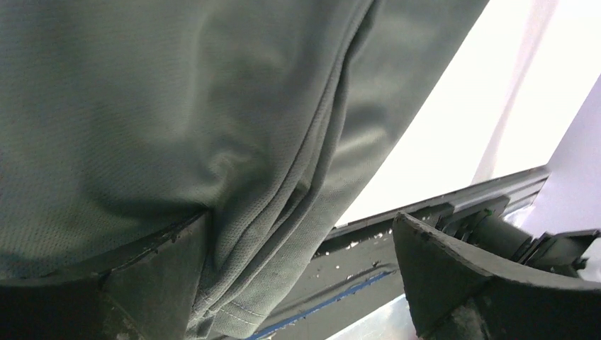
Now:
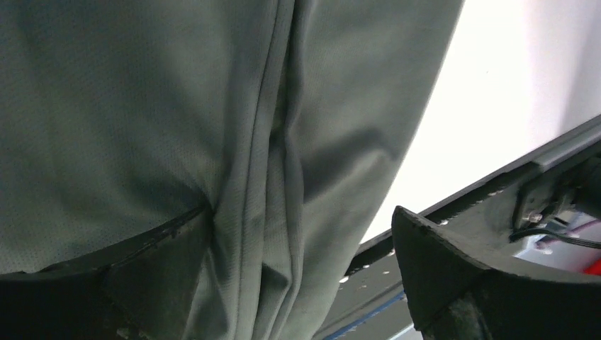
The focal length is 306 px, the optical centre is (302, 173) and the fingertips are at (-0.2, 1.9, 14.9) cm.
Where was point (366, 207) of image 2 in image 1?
[357, 179]
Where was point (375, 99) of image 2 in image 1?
[392, 84]
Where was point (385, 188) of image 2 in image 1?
[375, 168]
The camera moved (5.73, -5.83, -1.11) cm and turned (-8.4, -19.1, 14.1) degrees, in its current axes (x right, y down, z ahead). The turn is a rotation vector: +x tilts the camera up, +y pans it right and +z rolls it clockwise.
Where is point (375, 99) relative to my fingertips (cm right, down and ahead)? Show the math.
In image 1: (392, 84)
Lens distortion: small
Without the rotation = (392, 84) rotated by (8.4, 19.1, -14.1) degrees = (491, -26)
Shift in y = -26 - 99 = -125 px
Pixels from centre = -26 - 173 = -199 px
Depth = (focal length · move down - pixels from centre · move ahead) / shift = (306 · (-5.83) - (-199) · (-1.11)) / (-125) = (-1783.98 - 220.89) / (-125) = -2004.87 / (-125) = 16.0 cm
Right of the camera = (x - centre x) · depth / focal length = (375 - 302) · 16.0 / 306 = 3.8 cm
Down from the camera = (y - centre y) · depth / focal length = (99 - 173) · 16.0 / 306 = -3.9 cm
From the fingertips = (right, down, depth) - fingertips = (3.8, -3.9, 16.0) - (-0.2, 1.9, 14.9) = (4.0, -5.8, 1.1) cm
Between the fingers? no
